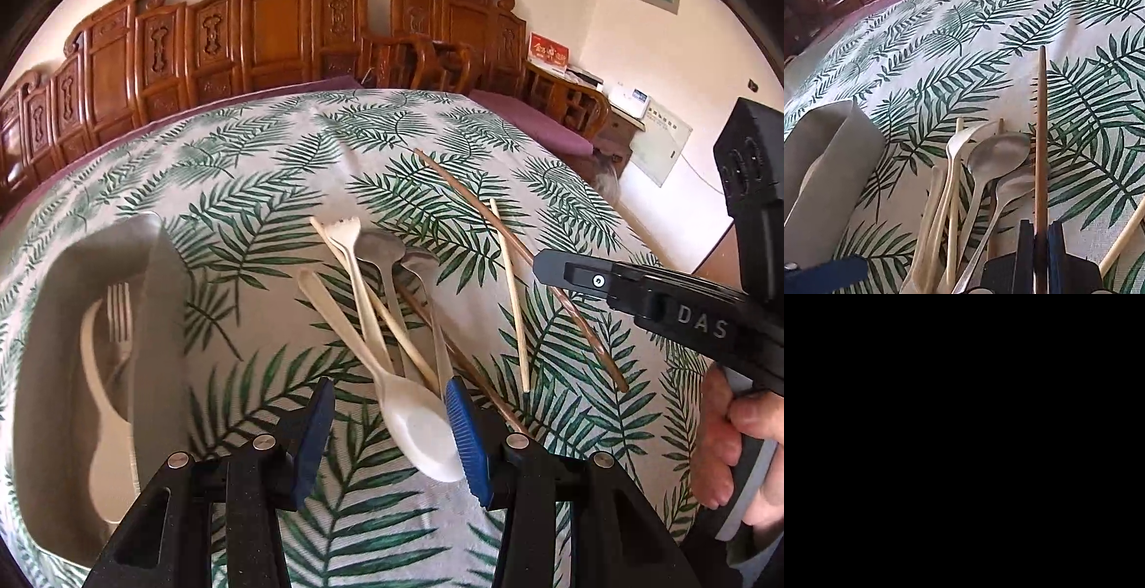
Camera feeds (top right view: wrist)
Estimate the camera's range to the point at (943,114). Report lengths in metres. I'd estimate 0.316 metres.
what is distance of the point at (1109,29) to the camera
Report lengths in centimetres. Its depth is about 28.0 centimetres.
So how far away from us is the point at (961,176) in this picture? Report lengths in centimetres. 23.4 centimetres from the camera.
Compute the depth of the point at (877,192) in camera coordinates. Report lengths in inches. Around 11.4 inches.
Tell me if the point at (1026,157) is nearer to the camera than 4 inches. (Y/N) N.
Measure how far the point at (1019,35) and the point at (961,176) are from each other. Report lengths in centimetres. Roughly 19.1 centimetres in a straight line.
